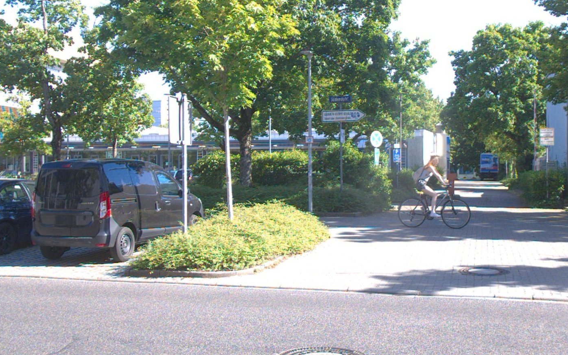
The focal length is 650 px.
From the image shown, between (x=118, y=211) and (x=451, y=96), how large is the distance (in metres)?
43.9

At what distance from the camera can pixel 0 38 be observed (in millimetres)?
23920

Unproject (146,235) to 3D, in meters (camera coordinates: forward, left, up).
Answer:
(12.77, 2.65, -1.06)

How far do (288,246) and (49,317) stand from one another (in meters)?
5.35

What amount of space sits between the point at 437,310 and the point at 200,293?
10.8 feet

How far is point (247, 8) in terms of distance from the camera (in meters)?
10.8

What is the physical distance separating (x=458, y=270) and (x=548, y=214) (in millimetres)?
12118

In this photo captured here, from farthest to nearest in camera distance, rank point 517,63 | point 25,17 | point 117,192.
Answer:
point 517,63
point 25,17
point 117,192

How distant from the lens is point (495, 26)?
4929cm

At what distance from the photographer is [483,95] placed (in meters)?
48.0

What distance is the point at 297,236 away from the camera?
12.6m

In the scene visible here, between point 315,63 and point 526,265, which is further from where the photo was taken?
point 315,63

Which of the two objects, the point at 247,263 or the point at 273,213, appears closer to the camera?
the point at 247,263

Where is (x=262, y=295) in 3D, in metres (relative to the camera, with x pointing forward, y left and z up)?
(8.80, 0.28, -1.51)

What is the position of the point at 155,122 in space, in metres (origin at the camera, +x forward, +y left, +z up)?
(43.99, 8.54, 3.49)

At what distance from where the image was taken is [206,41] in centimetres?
1191

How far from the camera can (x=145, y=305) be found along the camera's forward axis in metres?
8.07

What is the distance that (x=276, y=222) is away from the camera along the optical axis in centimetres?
1272

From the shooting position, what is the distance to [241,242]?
36.5ft

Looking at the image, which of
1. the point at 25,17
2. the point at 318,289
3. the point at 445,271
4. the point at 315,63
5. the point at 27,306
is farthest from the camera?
the point at 25,17

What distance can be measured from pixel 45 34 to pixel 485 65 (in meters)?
34.3

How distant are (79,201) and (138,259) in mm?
1649

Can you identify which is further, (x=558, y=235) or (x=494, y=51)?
(x=494, y=51)
